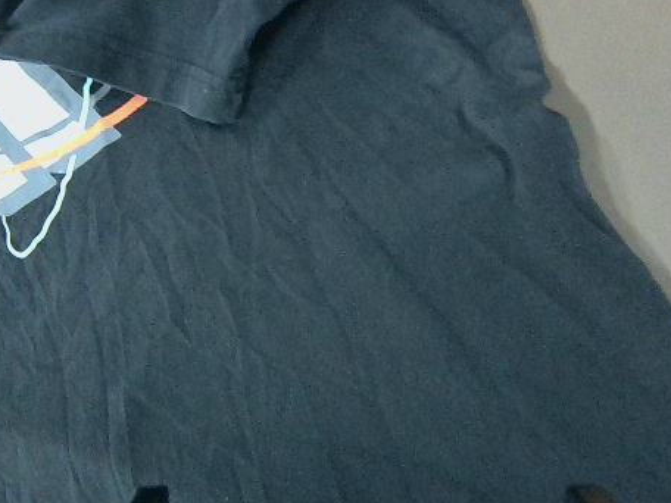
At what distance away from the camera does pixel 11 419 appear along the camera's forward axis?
339mm

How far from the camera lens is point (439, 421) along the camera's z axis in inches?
10.30

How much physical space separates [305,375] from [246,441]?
0.04 metres

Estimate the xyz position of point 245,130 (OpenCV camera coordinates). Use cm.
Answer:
(-3.9, -5.3, 29.4)

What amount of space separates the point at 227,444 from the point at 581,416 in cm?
14.3

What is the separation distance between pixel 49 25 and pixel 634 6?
0.24 metres

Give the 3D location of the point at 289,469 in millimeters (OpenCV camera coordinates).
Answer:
(-19, 90, 280)

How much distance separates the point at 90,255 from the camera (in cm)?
32.5

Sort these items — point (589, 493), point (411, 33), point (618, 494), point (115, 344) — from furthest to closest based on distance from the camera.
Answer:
1. point (115, 344)
2. point (411, 33)
3. point (618, 494)
4. point (589, 493)

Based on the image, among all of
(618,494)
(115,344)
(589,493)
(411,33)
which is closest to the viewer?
(589,493)

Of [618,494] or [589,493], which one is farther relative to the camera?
[618,494]

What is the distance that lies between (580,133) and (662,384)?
9.5cm

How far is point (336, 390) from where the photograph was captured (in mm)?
275

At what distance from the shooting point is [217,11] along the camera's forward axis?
0.941ft

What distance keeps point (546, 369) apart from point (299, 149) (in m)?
0.13

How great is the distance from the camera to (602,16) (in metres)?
0.27

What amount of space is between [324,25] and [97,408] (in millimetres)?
202

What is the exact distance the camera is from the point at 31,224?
0.34m

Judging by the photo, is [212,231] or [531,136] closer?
[531,136]

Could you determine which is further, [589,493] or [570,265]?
[570,265]

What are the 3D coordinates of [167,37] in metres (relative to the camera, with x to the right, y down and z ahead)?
(-0.074, -0.094, 0.297)

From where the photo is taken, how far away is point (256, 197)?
292mm

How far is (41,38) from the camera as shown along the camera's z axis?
29.8 cm
